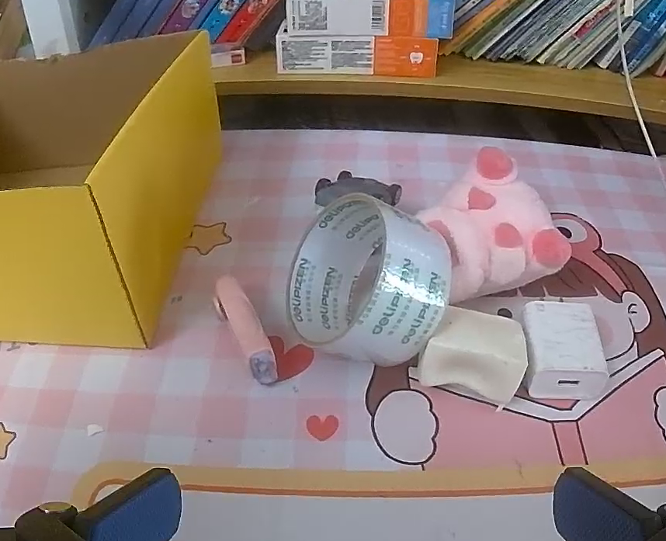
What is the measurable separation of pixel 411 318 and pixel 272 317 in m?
0.11

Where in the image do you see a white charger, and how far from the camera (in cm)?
[564,347], 29.3 cm

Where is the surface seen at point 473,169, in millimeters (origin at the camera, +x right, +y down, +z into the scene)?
(83, -61, 337)

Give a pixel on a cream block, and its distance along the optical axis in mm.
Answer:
(473,355), 281 mm

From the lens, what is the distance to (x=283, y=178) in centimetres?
45.8

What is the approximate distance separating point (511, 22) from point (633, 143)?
0.21m

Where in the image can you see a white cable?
[653, 154]

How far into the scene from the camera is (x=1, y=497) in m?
0.26

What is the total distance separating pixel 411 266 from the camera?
0.879ft

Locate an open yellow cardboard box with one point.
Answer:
[19,254]

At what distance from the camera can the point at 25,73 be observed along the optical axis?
16.85 inches

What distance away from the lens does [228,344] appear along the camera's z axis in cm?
33.3

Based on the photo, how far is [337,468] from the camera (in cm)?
27.2

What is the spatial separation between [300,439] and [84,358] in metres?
0.15

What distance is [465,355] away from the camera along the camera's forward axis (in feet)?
0.92

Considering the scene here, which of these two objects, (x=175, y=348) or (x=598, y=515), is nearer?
(x=598, y=515)

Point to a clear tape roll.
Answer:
[372,285]

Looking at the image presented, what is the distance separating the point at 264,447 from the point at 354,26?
367 millimetres

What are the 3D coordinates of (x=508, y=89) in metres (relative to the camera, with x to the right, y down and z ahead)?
(0.158, -0.169, 0.497)

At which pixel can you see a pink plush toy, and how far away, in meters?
(493,242), 0.314 meters

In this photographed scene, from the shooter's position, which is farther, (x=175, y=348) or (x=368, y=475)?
(x=175, y=348)

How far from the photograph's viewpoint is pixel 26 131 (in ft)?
1.53

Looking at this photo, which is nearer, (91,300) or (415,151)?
(91,300)
